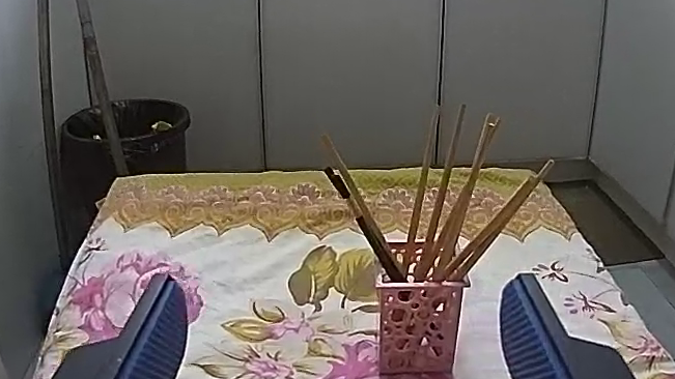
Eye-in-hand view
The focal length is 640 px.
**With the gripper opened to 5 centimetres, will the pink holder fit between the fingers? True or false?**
False.

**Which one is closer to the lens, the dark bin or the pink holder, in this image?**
I'd say the pink holder.

